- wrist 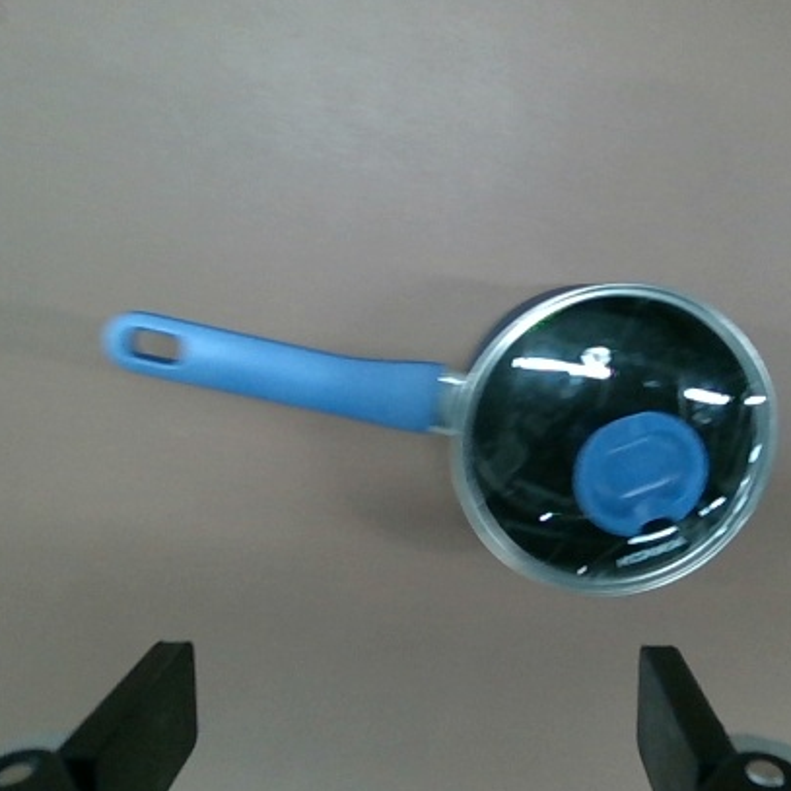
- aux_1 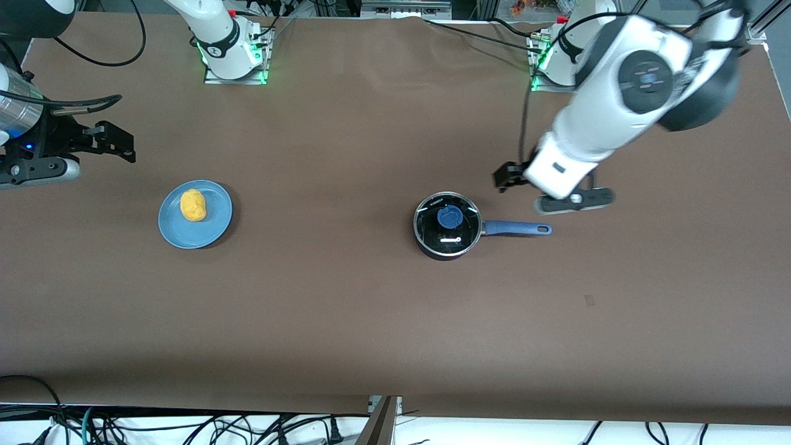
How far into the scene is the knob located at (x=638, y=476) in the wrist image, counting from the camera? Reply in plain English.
The knob located at (x=638, y=476) in the wrist image has a depth from the camera of 35.7cm.
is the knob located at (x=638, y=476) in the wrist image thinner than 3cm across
No.
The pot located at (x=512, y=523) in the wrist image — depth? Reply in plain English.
The pot located at (x=512, y=523) in the wrist image lies at roughly 40.9cm from the camera.
